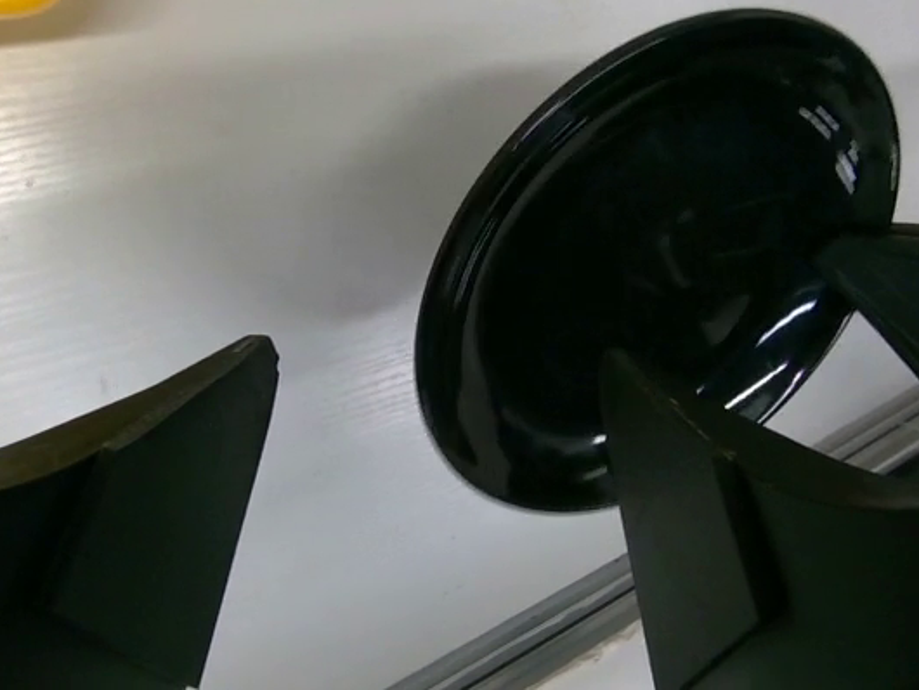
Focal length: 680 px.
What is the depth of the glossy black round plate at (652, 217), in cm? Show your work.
True size ≈ 15.0 cm
Edge pixels: (452, 464), (863, 53)
Size in pixels = √((863 − 452)² + (464 − 53)²) = 581 px
Distance = focal length × true size / size in pixels = 680 × 15.0 / 581 = 17.6 cm
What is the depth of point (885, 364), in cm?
47.6
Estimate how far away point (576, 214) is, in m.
0.179
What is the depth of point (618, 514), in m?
0.373
